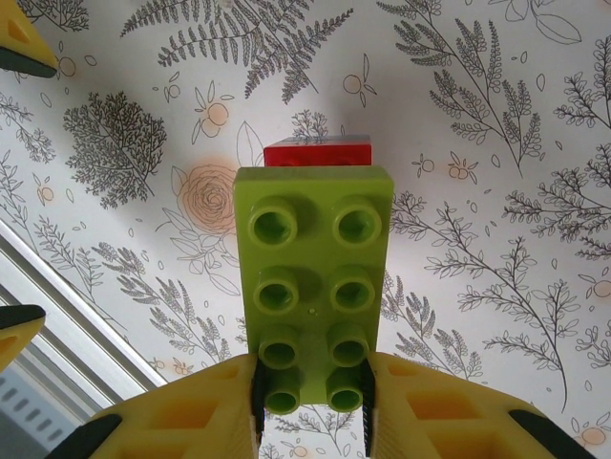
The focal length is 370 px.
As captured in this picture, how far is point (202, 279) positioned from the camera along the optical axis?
21.5cm

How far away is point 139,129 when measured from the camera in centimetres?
19.3

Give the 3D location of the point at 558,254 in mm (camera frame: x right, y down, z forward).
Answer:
(124, 13, 183)

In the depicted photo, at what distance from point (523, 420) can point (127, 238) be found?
209mm

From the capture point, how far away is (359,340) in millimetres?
85

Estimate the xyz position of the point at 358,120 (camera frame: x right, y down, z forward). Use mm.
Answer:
(24, -51, 176)

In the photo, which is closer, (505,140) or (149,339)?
(505,140)

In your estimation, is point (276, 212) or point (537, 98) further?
point (537, 98)

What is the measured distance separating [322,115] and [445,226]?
82 mm

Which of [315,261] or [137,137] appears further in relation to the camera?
[137,137]

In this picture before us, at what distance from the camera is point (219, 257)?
0.687 feet

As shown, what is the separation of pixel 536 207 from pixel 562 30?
0.076 meters

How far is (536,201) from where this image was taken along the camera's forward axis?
176mm

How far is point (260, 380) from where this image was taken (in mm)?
83

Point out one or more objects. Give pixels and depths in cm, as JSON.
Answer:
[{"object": "green brick", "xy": [313, 276], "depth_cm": 8.2}]

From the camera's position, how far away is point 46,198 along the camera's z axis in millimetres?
213

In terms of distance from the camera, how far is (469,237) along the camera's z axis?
0.186 meters

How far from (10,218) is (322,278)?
22.9cm
